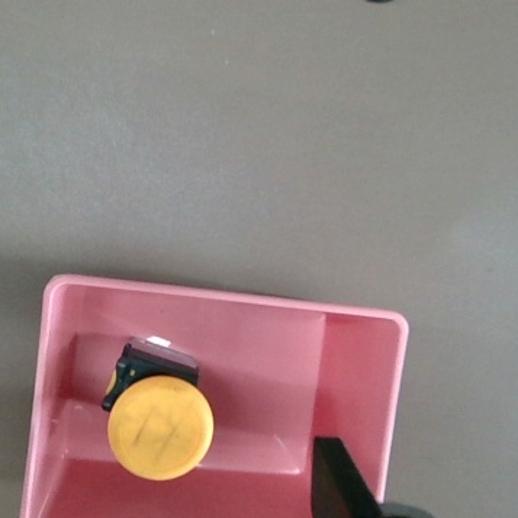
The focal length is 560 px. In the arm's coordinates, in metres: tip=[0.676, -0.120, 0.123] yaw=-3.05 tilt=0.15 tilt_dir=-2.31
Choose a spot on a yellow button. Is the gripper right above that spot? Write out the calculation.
Yellow button: at (161, 424)
Going straight down, the gripper lands at: (146, 410)
Gap right in the picture ~ 0.006 m
Gap up in the picture ~ -0.006 m
Picture right, in the arm's axes = (cos(yaw), sin(yaw)) = (cos(-3.05), sin(-3.05)) = (-0.996, -0.091)
Picture up, in the arm's axes = (-sin(yaw), cos(yaw)) = (0.091, -0.996)
Move = gap right * picture right + gap up * picture up = 0.006 * (-0.996, -0.091) + (-0.006) * (0.091, -0.996) = (-0.007, 0.005) m
New position = tip + move = (0.676, -0.120) + (-0.007, 0.005) = (0.669, -0.115) m
Length of the move = sqrt((-0.007)**2 + 0.005**2) = 0.009 m
Lined up (within 0.02 m)? 0.009 < 0.02, so yes
